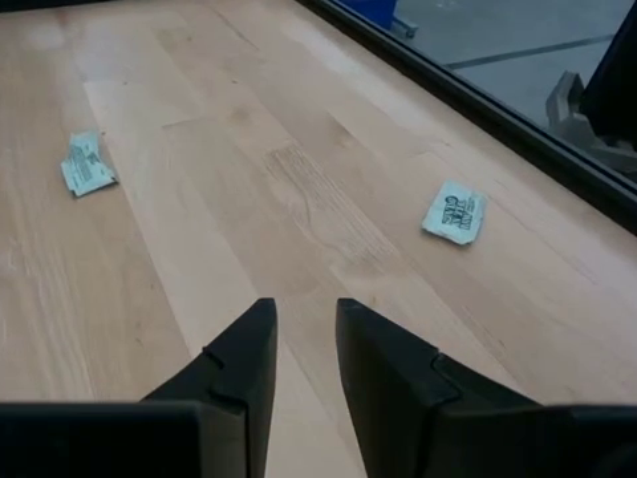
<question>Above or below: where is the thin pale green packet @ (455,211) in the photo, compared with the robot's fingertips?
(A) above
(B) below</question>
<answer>A</answer>
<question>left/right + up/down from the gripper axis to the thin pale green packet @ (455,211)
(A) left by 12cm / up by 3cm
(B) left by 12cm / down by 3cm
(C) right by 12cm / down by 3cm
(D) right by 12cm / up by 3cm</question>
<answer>C</answer>
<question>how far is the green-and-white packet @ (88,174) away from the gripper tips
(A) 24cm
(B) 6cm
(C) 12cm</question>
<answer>A</answer>
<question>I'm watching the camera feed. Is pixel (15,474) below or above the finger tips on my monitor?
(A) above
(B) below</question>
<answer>B</answer>
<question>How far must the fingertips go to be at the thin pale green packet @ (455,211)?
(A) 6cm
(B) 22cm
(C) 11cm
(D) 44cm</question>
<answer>B</answer>
